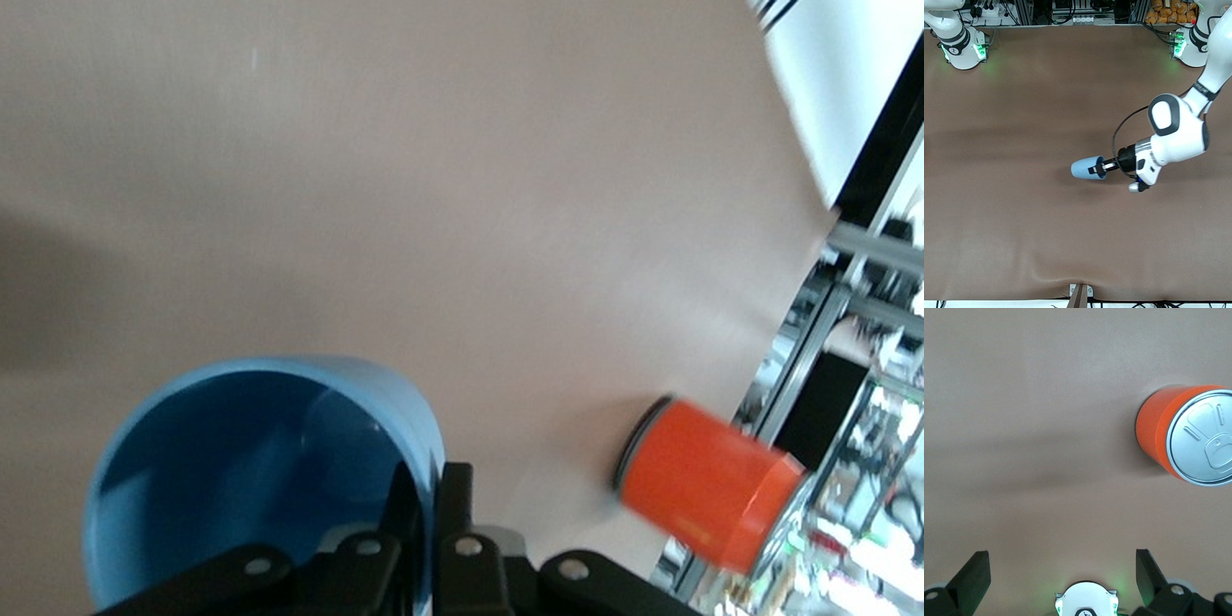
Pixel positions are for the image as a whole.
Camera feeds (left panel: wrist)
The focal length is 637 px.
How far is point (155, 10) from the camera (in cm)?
24.6
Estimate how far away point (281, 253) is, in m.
0.333
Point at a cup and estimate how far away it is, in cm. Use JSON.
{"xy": [258, 492], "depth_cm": 19.6}
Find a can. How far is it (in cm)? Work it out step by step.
Location: (706, 482)
Edges: (680, 542), (740, 430)
Span in the image = √((740 − 680)² + (542 − 430)²) = 127 px
Actual span ≈ 16.6 cm
Distance from the camera = focal length × actual span ÷ span in the image = 637 × 16.6 ÷ 127 = 83.3 cm
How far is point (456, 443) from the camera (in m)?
0.536
